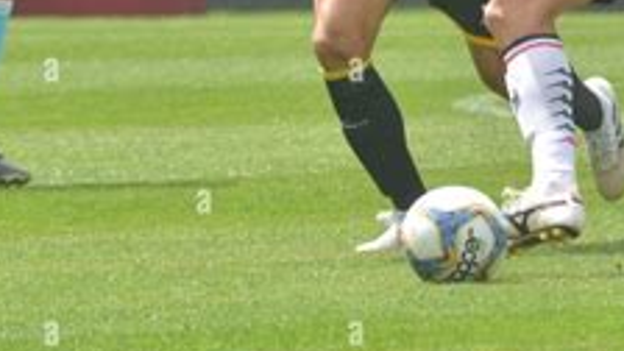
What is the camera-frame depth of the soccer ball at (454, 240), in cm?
992.2
